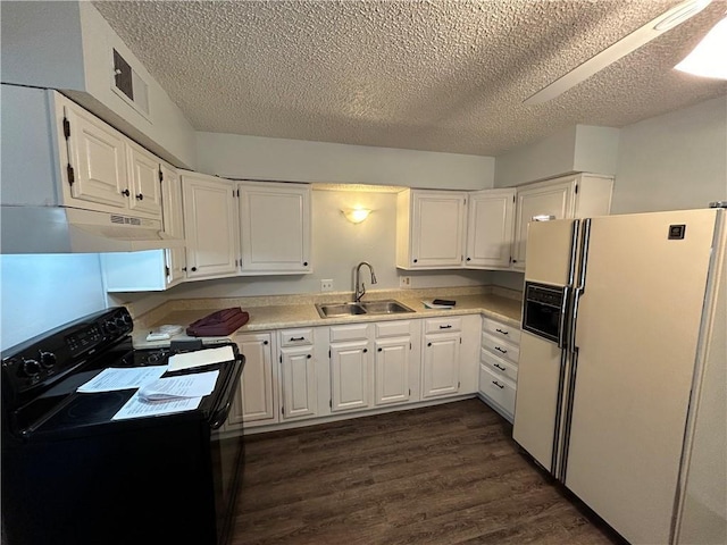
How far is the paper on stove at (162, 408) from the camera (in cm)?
112.0
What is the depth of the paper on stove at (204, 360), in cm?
158.5
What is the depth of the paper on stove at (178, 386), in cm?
127.1
